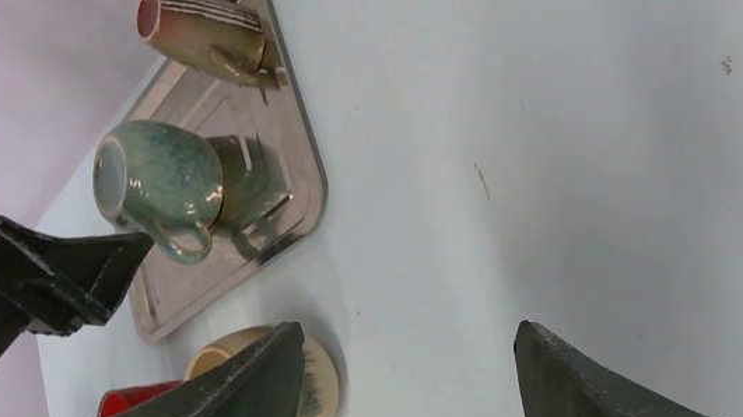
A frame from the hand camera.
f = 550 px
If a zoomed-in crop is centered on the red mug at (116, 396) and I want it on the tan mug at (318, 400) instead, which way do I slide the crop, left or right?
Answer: Right
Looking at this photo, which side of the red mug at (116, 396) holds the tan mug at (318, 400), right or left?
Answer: Right
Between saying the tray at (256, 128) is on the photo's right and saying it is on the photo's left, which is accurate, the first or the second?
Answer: The second
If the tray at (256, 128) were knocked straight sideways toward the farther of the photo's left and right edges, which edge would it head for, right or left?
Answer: Right
